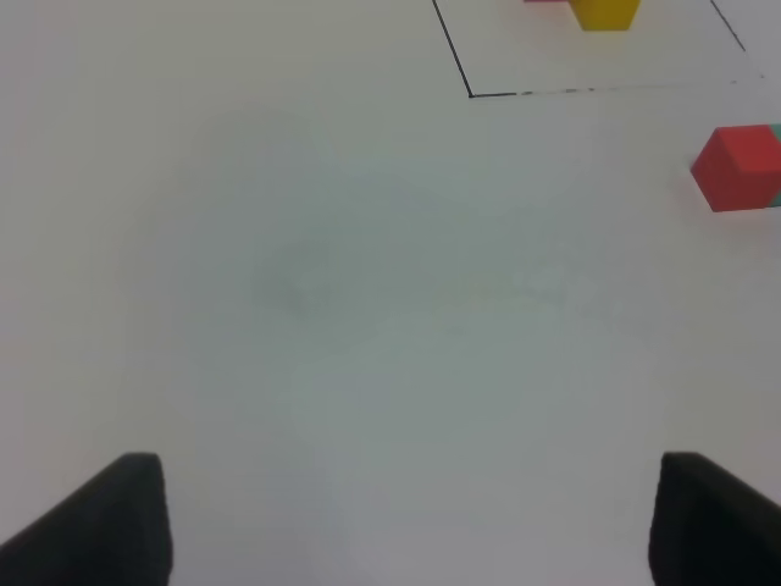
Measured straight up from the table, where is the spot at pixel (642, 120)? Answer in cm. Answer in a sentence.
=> Its height is 0.0 centimetres.
